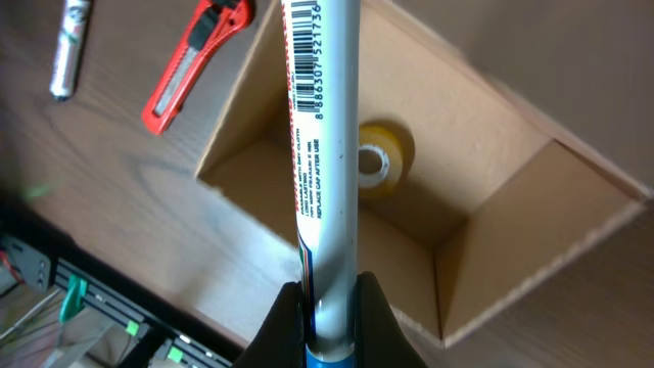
Please tell me the depth of the glossy tape roll at <380, 153> as seen from the camera. Answer in metres. A rough figure will do. Just the number.

0.26

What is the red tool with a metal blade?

A utility knife

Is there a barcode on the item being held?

Yes, there is.

How far into the scene is the smooth white blue-capped marker at <327, 133>, counting from the camera? Answer in metres. A rough figure will do. Just the number.

0.07

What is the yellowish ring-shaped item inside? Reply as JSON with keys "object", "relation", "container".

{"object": "tape roll", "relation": "in", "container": "cardboard box"}

